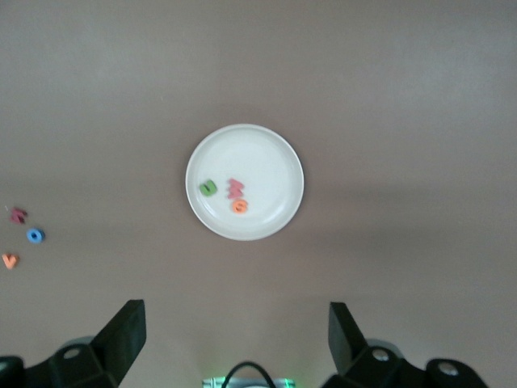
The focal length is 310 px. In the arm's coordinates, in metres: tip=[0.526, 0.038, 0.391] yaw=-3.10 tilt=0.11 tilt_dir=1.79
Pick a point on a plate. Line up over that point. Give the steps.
Plate: at (245, 173)
Going straight down, the gripper lands at: (247, 178)
Gap right in the picture ≈ -0.004 m
Gap up in the picture ≈ 0.010 m
Picture right, in the arm's axes = (cos(yaw), sin(yaw)) = (cos(-3.10), sin(-3.10)) = (-0.999, -0.042)
Picture up, in the arm's axes = (-sin(yaw), cos(yaw)) = (0.042, -0.999)
Move = gap right × picture right + gap up × picture up = -0.004 × (-0.999, -0.042) + 0.010 × (0.042, -0.999) = (0.004, -0.010) m
New position = tip + move = (0.526, 0.038) + (0.004, -0.010) = (0.530, 0.028) m
Length of the move = √(0.004² + (-0.010)²) = 0.011 m
Lined up already (within 0.02 m)? 0.011 < 0.02, so yes
